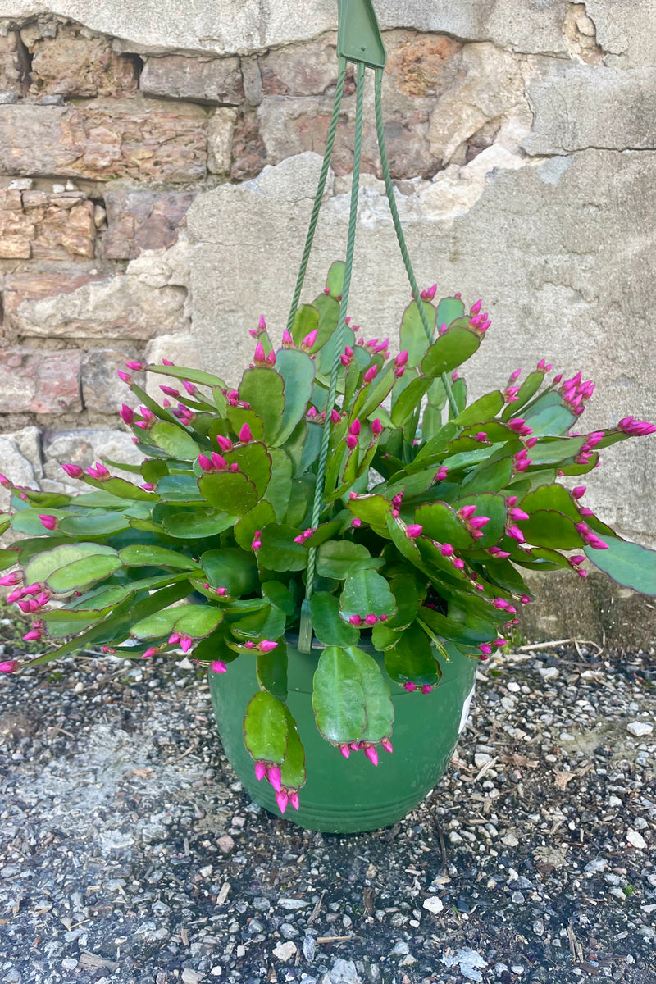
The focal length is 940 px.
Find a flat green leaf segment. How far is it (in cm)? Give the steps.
Position in the image: (275, 738)
Edge pixels: (255, 694), (299, 788)
Span in the image = √((299 − 255)² + (788 − 694)²) = 104 px
Actual span ≈ 7.0 cm
Distance from the camera = focal length × actual span ÷ span in the image = 940 × 7.0 ÷ 104 = 63.3 cm
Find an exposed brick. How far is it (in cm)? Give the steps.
Position in the image: (79, 66)
Edge pixels: (33, 58), (137, 75)
Span in the image = √((137 − 33)² + (75 − 58)²) = 105 px
Actual span ≈ 11.6 cm
Distance from the camera = focal length × actual span ÷ span in the image = 940 × 11.6 ÷ 105 = 103.8 cm
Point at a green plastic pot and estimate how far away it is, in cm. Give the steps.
Position in the image: (353, 776)
Edge pixels: (221, 740), (453, 746)
Span in the image = √((453 − 221)² + (746 − 740)²) = 232 px
Actual span ≈ 18.8 cm
Distance from the camera = focal length × actual span ÷ span in the image = 940 × 18.8 ÷ 232 = 76.2 cm
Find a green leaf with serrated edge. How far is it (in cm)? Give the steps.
Position in the image: (339, 697)
Edge pixels: (332, 645), (342, 743)
Span in the image = √((342 − 332)² + (743 − 645)²) = 99 px
Actual span ≈ 6.6 cm
Distance from the camera = focal length × actual span ÷ span in the image = 940 × 6.6 ÷ 99 = 62.7 cm
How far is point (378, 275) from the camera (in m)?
1.058
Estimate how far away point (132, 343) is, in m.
1.097
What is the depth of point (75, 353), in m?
1.095
